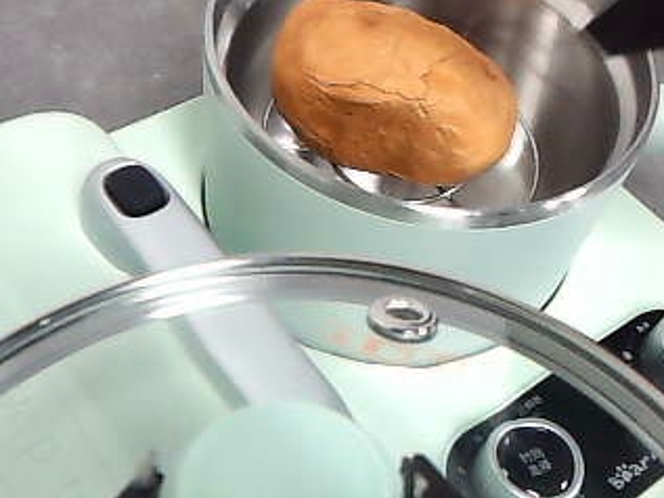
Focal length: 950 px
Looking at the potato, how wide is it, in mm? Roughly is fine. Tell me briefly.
The potato: about 61 mm.
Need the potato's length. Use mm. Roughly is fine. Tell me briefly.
Roughly 93 mm at its longest.
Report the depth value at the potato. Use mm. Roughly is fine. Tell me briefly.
Roughly 328 mm.
